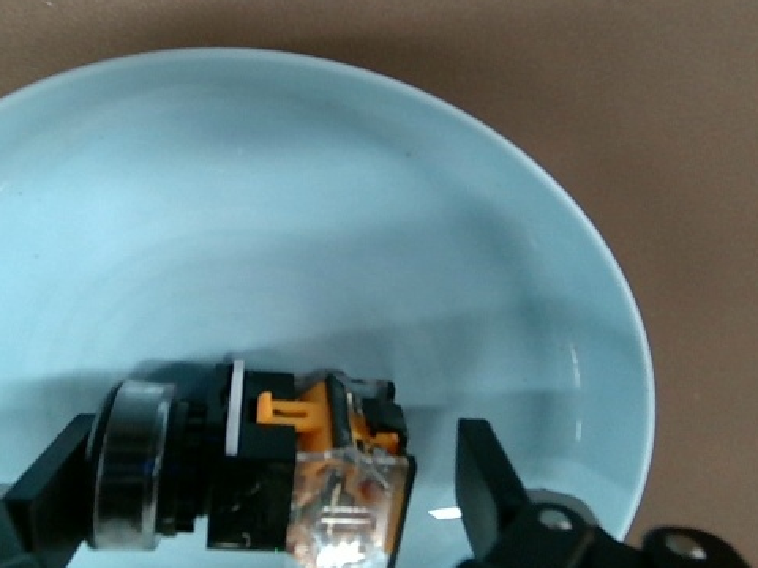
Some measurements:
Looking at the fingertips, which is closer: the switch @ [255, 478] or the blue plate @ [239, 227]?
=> the switch
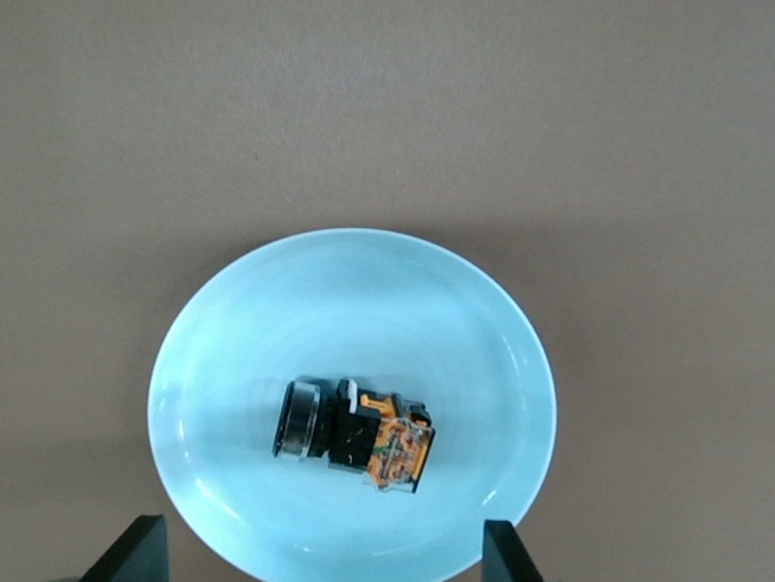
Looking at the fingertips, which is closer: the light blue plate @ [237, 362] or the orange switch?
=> the orange switch
